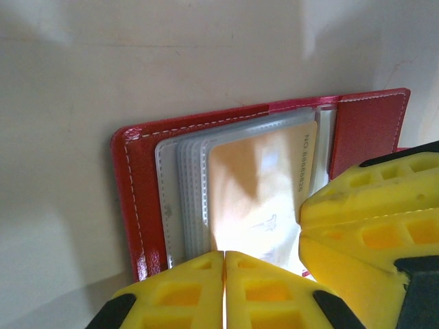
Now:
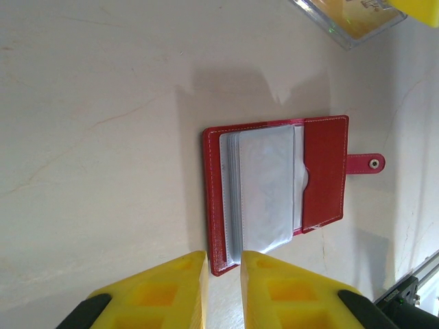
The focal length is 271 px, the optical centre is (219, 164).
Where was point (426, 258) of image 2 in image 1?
out of view
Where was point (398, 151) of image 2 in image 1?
out of view
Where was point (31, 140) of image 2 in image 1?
out of view
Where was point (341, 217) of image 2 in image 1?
hidden
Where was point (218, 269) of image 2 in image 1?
out of view
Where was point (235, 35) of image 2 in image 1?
out of view
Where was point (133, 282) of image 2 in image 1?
on the gripper
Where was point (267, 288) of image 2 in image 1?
on the gripper
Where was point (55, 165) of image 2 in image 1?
out of view
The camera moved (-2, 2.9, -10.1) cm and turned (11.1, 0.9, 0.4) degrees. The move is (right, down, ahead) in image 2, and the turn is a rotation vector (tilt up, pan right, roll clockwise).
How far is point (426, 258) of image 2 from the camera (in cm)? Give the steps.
Same point in image 1: out of view, so can't triangulate
Depth by eye ≈ 50.4 cm
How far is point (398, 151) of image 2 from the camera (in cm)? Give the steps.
Same point in image 1: out of view, so can't triangulate
Depth by eye ≈ 35.8 cm
